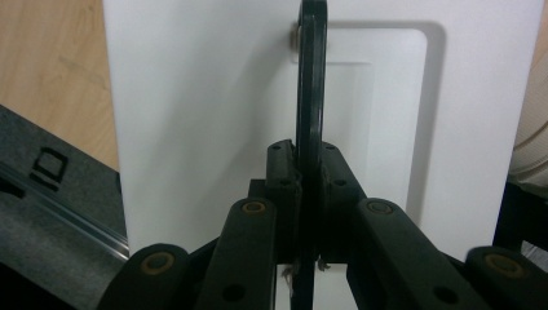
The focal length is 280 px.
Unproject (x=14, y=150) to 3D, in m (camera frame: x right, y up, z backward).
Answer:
(-0.987, 0.018, -1.060)

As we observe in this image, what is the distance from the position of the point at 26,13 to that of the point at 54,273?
124.1 cm

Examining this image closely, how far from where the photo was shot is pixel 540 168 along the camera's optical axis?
326mm

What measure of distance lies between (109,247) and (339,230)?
1265 mm

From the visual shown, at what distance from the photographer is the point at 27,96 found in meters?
0.309

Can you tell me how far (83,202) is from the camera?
3.522 ft

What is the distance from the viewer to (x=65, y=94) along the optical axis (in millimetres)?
304

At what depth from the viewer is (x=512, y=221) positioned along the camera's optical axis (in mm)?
424

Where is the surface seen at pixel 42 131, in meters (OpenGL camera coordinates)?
(-0.863, 0.090, -1.034)

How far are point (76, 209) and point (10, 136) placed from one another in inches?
14.32

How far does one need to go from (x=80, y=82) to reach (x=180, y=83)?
23.4 centimetres

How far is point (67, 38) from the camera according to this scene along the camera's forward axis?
11.49 inches

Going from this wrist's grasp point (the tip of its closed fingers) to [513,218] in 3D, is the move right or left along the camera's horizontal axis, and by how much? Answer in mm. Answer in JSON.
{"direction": "right", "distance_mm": 354}

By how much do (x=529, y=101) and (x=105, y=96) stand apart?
0.449 meters

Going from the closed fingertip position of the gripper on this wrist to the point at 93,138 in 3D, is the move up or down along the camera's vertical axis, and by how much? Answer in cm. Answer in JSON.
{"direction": "up", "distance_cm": 2.6}

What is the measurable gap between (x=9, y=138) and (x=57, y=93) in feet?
3.502

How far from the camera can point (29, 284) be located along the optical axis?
1.131 m

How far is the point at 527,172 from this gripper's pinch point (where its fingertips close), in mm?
375

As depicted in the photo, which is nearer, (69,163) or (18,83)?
(18,83)

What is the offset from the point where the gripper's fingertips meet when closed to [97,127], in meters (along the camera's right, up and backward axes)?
(-0.204, 0.038, -0.193)

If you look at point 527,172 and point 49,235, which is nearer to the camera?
point 527,172

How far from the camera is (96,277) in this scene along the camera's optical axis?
44.41 inches

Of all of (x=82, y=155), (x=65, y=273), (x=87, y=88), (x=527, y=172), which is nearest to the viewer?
(x=87, y=88)

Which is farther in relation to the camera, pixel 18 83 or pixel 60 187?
pixel 60 187

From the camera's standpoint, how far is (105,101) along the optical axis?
0.300 meters

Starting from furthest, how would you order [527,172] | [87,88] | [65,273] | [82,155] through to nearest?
[65,273], [82,155], [527,172], [87,88]

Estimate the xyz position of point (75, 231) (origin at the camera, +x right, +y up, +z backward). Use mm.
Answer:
(-784, -303, -1100)
